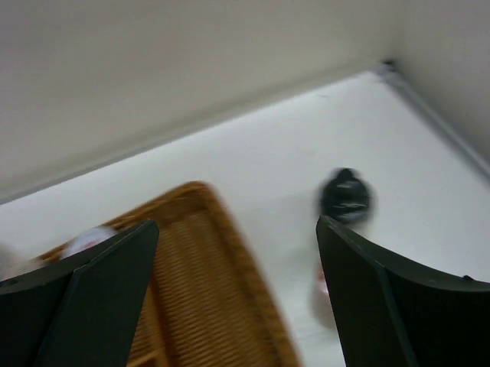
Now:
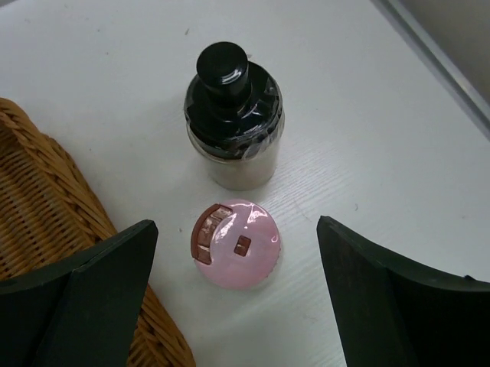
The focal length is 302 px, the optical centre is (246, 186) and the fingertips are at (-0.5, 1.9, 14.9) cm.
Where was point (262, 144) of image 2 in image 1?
[356, 222]
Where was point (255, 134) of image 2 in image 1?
[353, 216]
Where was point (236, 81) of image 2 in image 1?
[349, 187]
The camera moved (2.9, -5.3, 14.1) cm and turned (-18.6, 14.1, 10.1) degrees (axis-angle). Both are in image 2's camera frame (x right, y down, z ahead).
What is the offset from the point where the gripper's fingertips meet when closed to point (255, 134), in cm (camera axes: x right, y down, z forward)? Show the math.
In image 1: (353, 216)
Lens distortion: small
Corrected for the turn = (353, 216) rotated by (18.6, -14.1, -10.1) degrees = (271, 105)
Shift in y = 105 - 134 = -29 px
Pixels from centre = 105 - 186 = -81 px
Depth = (focal length * move down - pixels from centre * move ahead) / shift = (302 * (-5.3) - (-81) * 14.1) / (-29) = (-1600.6 - (-1142.1)) / (-29) = -458.5 / (-29) = 15.8 cm
Right of the camera = (x - centre x) * depth / focal length = (255 - 246) * 15.8 / 302 = 0.5 cm
Down from the camera = (y - centre y) * depth / focal length = (134 - 186) * 15.8 / 302 = -2.7 cm
Offset = (right, down, depth) - fingertips = (0.5, -2.7, 15.8) - (-0.5, 1.9, 14.9) = (1.0, -4.6, 0.9) cm
Between the fingers? no
